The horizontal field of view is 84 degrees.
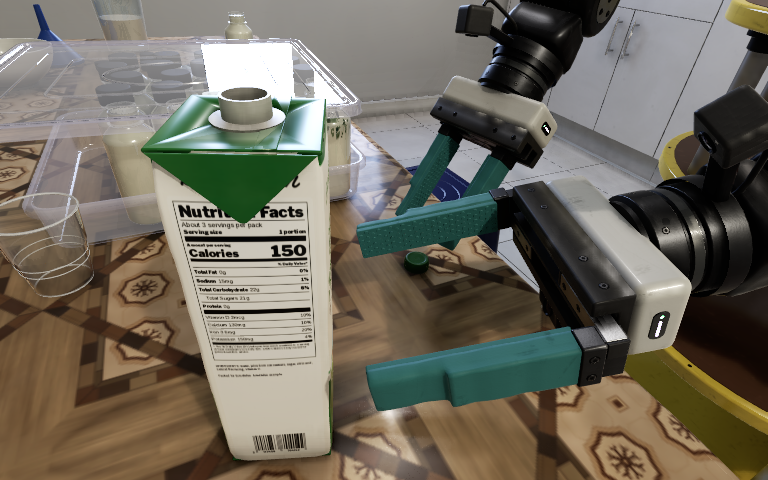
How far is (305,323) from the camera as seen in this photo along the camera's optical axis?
214 millimetres

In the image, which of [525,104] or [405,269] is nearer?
[525,104]

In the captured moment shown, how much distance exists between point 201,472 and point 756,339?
833mm

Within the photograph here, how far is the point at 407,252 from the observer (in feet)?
1.591

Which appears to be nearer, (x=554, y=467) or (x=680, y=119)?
(x=554, y=467)

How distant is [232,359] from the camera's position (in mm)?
224

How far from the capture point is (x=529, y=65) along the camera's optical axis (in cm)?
38.8

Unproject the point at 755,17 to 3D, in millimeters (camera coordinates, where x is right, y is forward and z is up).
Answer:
(451, 518, 270)

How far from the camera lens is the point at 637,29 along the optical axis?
1990 millimetres

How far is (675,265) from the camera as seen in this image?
0.717 feet

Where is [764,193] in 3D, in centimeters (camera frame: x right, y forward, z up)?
(19.8, 22.2, 2.4)

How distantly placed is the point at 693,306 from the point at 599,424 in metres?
0.573

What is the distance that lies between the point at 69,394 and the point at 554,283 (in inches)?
13.92

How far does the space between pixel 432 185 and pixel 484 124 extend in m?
0.086

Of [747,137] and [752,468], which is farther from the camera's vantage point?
[752,468]

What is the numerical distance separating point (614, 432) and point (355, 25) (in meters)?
2.511

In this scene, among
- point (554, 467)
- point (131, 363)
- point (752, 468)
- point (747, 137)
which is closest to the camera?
point (747, 137)

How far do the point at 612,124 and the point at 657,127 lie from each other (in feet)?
0.784

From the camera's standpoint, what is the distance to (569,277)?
21.5 centimetres

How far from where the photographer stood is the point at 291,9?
7.295ft

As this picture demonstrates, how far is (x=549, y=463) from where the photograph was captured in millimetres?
295

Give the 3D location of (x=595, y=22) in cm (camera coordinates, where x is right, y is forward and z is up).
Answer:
(19.5, 39.4, 20.1)

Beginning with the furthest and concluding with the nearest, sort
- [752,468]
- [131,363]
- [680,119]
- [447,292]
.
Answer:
[680,119], [752,468], [447,292], [131,363]
